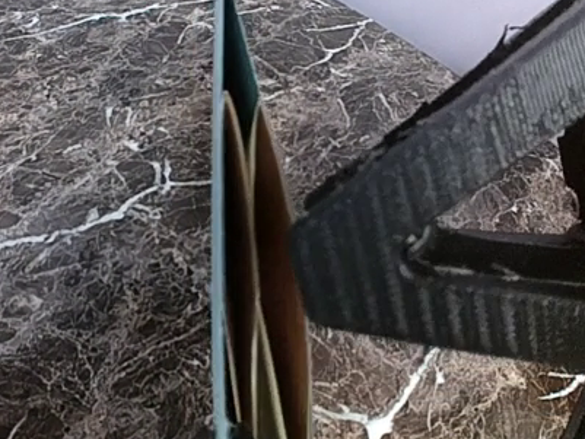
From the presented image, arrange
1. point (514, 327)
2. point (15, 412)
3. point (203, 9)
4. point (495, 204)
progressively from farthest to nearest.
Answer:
point (203, 9) → point (495, 204) → point (15, 412) → point (514, 327)

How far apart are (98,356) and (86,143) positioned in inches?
6.88

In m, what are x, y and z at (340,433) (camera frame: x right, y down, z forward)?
(0.030, 0.122, 0.269)

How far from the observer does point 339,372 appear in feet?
0.96

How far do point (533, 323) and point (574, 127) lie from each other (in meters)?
0.06

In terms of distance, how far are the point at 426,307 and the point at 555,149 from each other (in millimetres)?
549

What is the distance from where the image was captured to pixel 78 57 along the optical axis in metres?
0.42

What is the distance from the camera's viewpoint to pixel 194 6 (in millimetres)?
531

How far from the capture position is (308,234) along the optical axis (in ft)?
0.22

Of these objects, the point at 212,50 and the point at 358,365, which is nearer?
the point at 358,365

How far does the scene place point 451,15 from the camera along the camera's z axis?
2.019 feet

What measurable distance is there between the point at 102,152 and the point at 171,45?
16.7 cm

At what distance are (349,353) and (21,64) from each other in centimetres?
37.6

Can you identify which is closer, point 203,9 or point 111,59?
point 111,59

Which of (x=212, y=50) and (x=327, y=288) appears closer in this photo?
(x=327, y=288)

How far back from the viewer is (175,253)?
1.042 ft

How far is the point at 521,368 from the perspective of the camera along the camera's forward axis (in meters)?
0.33

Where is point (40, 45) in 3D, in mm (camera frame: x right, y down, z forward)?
(-243, -169, 423)

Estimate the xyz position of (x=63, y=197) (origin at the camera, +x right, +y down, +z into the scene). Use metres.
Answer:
(-0.157, -0.014, 0.321)

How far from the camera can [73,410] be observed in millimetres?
236

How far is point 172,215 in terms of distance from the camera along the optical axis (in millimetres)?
336

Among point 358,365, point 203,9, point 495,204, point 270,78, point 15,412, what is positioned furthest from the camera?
point 203,9

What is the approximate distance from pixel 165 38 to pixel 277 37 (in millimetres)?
125
